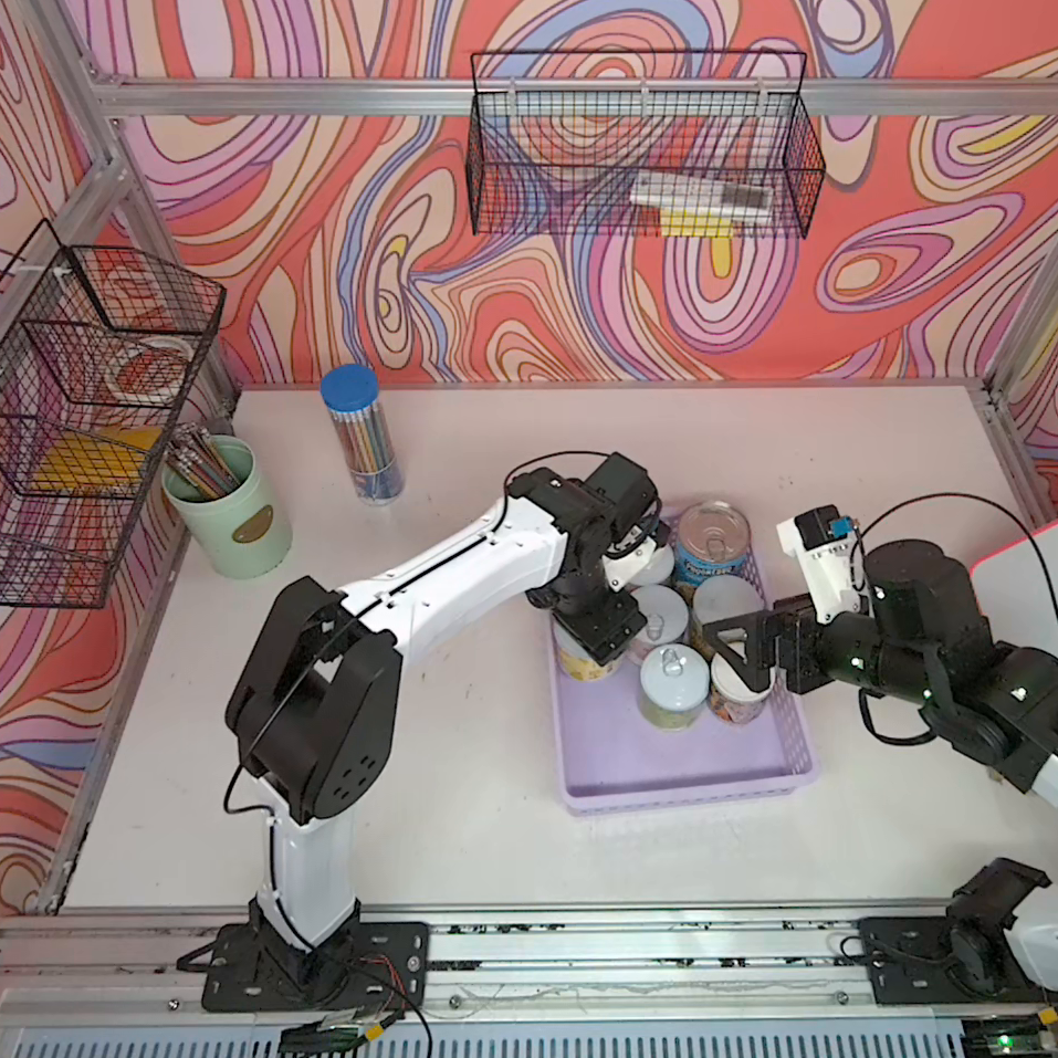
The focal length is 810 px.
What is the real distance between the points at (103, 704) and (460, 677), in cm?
43.0
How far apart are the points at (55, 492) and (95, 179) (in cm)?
39.4
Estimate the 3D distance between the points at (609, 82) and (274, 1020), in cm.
99.1
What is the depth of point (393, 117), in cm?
95.4
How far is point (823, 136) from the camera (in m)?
0.975
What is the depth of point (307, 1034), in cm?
72.2
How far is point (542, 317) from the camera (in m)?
1.184
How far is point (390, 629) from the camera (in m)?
0.501
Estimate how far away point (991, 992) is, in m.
0.673
